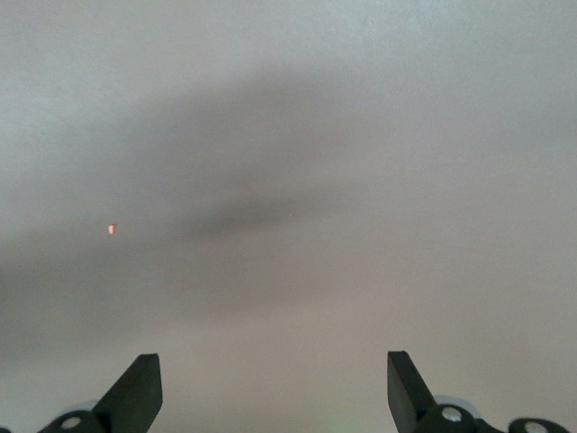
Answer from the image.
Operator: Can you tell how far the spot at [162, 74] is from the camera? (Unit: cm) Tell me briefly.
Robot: Maybe 39.6 cm.
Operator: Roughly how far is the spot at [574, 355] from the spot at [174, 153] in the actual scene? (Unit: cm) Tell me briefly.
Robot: roughly 56.7 cm
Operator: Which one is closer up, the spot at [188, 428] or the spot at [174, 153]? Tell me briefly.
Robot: Should be the spot at [174, 153].
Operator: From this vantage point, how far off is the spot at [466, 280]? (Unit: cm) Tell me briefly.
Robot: It's about 46.1 cm away.
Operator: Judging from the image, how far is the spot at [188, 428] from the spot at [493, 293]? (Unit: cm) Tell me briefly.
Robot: 50.3 cm
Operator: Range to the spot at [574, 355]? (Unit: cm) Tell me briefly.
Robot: It's about 49.2 cm away.
